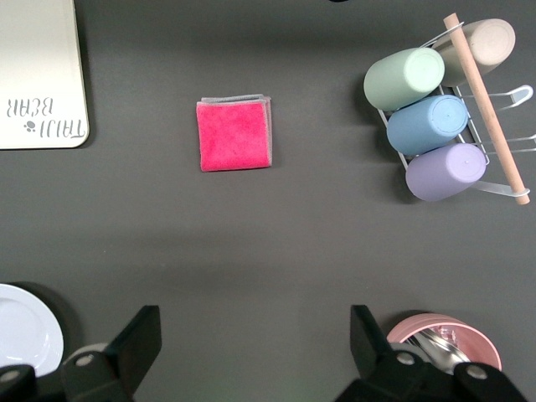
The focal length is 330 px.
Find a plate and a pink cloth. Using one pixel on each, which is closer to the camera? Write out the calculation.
Plate: at (30, 331), depth ≈ 62.2 cm
Pink cloth: at (235, 126), depth ≈ 53.6 cm
Depths: 53.6 < 62.2
Answer: pink cloth
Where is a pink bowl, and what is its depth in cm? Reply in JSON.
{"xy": [473, 342], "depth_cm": 55.9}
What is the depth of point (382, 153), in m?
0.558
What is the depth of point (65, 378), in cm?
9.9
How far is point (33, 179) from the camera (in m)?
0.580
